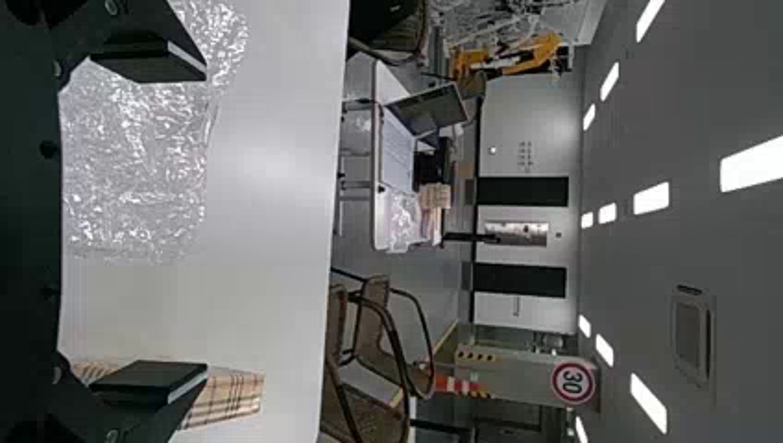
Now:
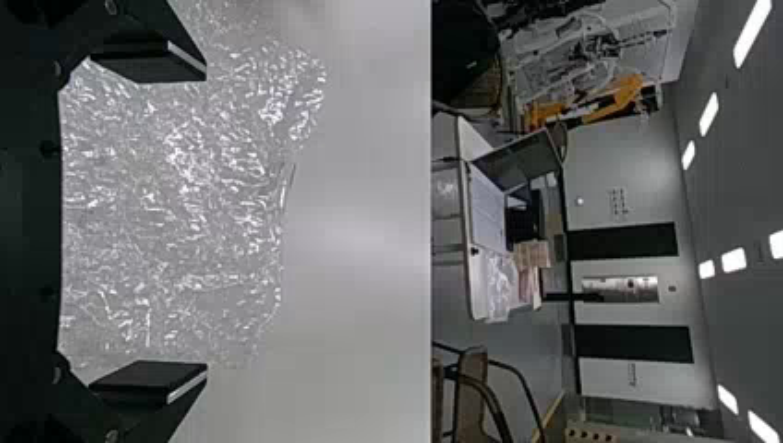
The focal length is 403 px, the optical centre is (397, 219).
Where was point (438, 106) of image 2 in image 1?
[359, 46]
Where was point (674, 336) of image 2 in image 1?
[554, 276]
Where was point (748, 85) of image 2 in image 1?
[644, 60]
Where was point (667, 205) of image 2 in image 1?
[565, 161]
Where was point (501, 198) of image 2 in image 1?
[411, 142]
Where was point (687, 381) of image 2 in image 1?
[559, 312]
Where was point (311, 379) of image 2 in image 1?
[226, 280]
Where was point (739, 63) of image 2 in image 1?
[640, 37]
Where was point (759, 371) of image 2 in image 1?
[609, 304]
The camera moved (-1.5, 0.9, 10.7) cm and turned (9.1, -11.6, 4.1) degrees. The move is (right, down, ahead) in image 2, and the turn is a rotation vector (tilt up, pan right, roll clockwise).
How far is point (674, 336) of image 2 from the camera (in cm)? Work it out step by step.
Match in image 1: (554, 276)
Lens distortion: small
With the camera's turn undone = (554, 276) rotated by (-9.1, 11.6, -4.1) degrees = (673, 338)
Disparity in y = 338 - 336 = 2 px, too small to triangulate
Depth ≈ 776.9 cm
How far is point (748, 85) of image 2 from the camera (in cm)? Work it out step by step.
Match in image 1: (644, 60)
Lens distortion: small
With the camera's turn undone = (644, 60) rotated by (-9.1, 11.6, -4.1) degrees = (743, 90)
Disparity in x = 743 - 748 = -5 px, too small to triangulate
Depth ≈ 479.7 cm
